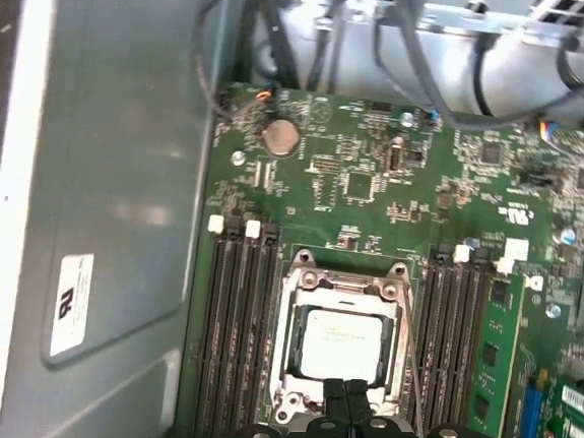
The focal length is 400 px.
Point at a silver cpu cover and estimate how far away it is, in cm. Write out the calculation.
Pixel: (343, 322)
Edge pixels: (276, 334), (406, 351)
Size in pixels = sqrt((406 - 276)**2 + (351 - 334)**2) = 131 px
Actual size ~ 7.6 cm
Distance = focal length * actual size / size in pixels = 400 * 7.6 / 131 = 23.2 cm
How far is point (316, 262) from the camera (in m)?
0.235
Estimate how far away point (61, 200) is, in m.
0.114
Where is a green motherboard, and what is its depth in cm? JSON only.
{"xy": [364, 183], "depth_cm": 23.5}
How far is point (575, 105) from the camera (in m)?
0.245
